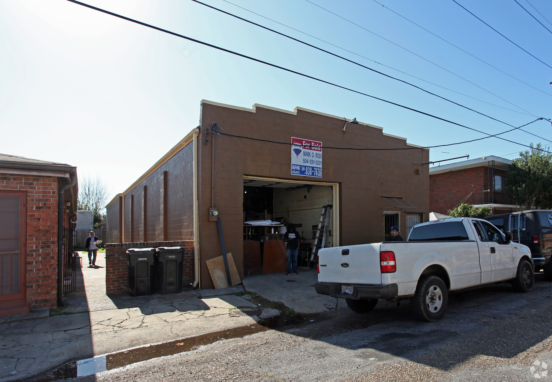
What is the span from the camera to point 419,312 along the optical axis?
5.66 metres

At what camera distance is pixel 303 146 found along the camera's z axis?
466 inches

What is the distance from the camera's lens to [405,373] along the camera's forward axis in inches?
152

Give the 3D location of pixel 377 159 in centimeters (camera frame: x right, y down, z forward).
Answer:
(410, -127, 1407)

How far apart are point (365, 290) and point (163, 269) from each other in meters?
5.35

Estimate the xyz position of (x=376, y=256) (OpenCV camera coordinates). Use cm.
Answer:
(157, 102, 547)

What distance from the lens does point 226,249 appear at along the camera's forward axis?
10.0 m

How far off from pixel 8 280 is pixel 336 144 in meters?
10.1

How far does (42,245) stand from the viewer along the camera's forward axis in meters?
6.91

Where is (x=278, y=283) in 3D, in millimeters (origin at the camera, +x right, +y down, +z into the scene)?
(74, 2659, 10055)

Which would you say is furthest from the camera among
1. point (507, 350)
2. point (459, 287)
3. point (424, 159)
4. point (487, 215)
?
point (487, 215)

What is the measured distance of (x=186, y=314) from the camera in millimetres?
7145

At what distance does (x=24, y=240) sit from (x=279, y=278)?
666 cm

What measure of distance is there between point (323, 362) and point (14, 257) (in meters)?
6.15

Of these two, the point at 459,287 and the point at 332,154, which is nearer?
the point at 459,287

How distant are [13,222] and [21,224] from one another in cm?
15

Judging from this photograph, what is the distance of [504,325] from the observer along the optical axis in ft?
18.2

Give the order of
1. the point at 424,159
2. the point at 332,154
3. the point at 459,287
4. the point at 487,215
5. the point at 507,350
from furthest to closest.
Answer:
the point at 487,215 > the point at 424,159 > the point at 332,154 > the point at 459,287 > the point at 507,350

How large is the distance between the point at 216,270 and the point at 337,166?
5840mm

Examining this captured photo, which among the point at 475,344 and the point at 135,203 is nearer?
the point at 475,344

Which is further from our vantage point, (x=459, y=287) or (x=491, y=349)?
(x=459, y=287)

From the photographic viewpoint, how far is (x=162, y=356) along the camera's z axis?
5.02m

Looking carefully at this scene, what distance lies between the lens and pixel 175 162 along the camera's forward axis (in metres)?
12.8
